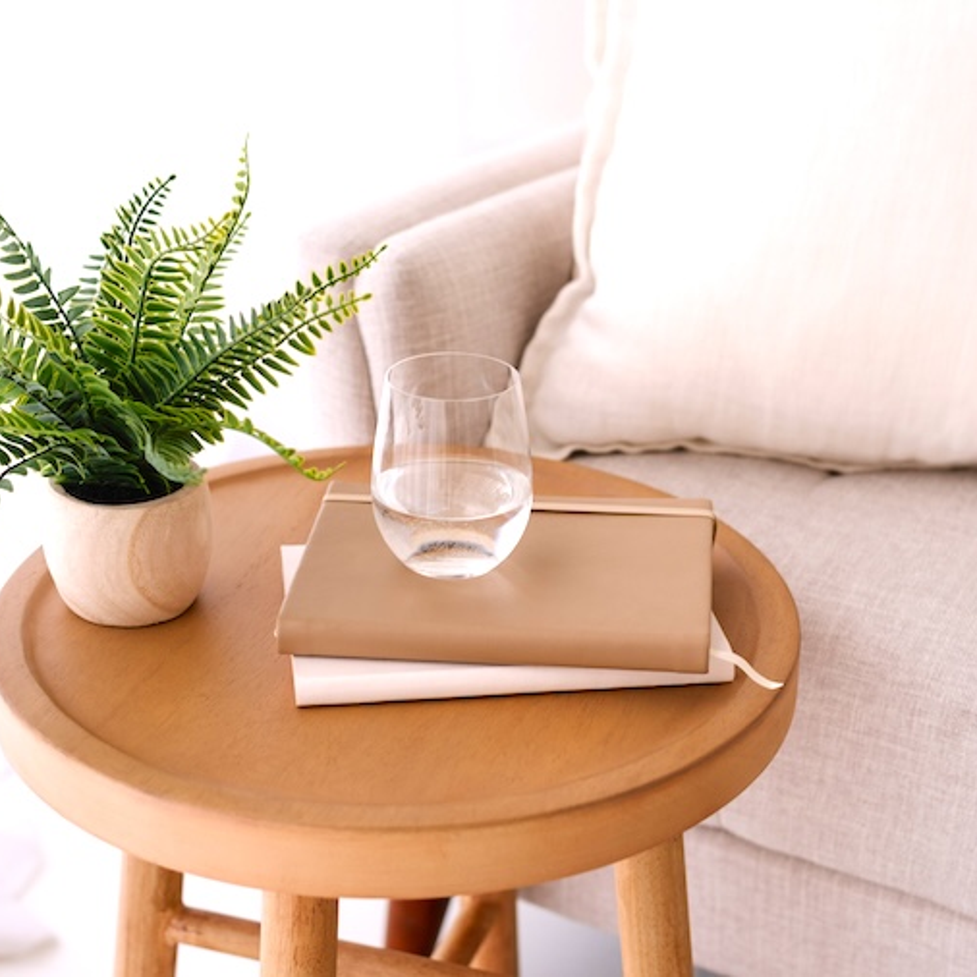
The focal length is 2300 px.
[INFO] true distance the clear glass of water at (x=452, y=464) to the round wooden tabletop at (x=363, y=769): 156mm
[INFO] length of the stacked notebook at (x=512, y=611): 213mm
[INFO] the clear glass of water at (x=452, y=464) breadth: 79mm
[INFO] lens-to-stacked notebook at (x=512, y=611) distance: 1145mm
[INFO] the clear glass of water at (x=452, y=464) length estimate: 111mm
